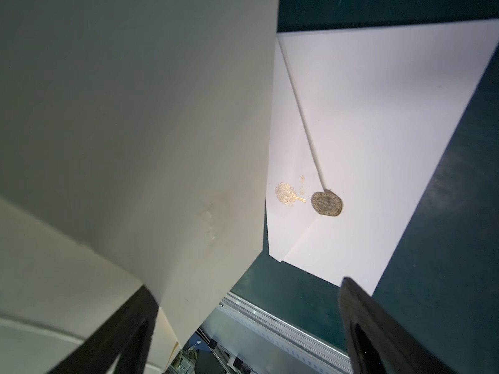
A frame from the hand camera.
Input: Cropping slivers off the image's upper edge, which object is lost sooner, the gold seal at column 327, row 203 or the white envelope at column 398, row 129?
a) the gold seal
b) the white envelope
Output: b)
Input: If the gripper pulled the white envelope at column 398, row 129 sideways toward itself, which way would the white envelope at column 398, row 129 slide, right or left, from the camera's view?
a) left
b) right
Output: a)
